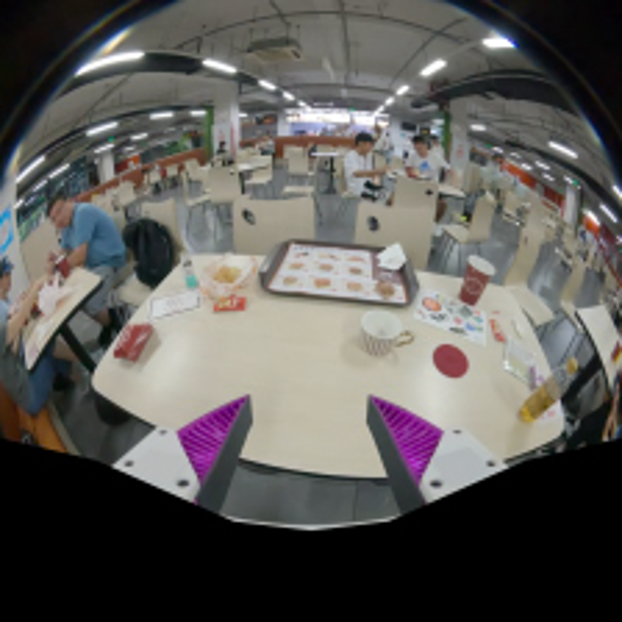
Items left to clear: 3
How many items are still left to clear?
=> There are 3 items left to clear.
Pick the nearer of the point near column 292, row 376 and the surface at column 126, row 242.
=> Should be the point near column 292, row 376.
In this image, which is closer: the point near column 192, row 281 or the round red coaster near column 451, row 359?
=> I'd say the round red coaster.
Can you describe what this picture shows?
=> A gripper with two purple-lined fingers reaches toward a pale table in a large food court, with diners and many chairs in the background.
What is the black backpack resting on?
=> A chair.
